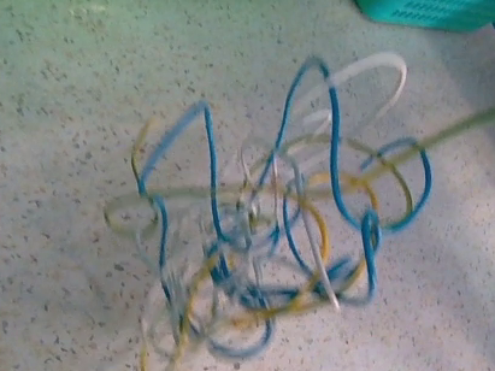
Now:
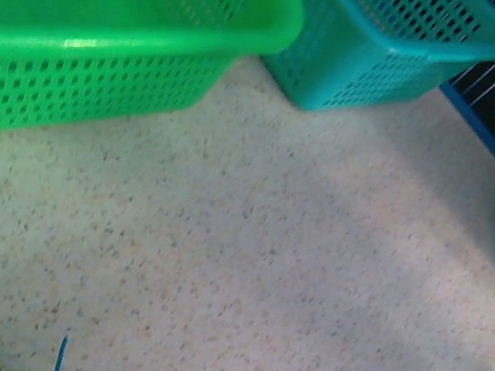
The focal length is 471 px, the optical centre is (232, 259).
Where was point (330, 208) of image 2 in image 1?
[387, 116]
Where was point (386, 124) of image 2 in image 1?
[442, 50]
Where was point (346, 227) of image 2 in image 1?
[400, 135]
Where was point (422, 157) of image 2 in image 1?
[472, 88]
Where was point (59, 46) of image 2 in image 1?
out of view
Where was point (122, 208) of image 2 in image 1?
[203, 72]
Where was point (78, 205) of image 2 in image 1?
[164, 60]
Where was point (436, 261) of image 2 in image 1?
[477, 186]
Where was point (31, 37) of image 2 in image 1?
out of view
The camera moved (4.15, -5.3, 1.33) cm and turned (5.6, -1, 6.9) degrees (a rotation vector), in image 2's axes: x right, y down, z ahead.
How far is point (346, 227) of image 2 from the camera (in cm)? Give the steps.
Match in image 1: (400, 135)
Lens distortion: small
Without the rotation = (400, 135) rotated by (-5.6, 1, -6.9) degrees = (392, 163)
Disparity in y = 163 − 227 = -64 px
Pixels from centre = 163 − 259 = -96 px
Depth = (focal length × move down − pixels from centre × move ahead) / disparity = (471 × (-5.3) − (-96) × 1.33) / (-64) = (-2496.3 − (-127.68)) / (-64) = -2368.62 / (-64) = 37.0 cm
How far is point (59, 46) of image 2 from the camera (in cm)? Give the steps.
Match in image 1: out of view, so can't triangulate
Depth ≈ 19.1 cm
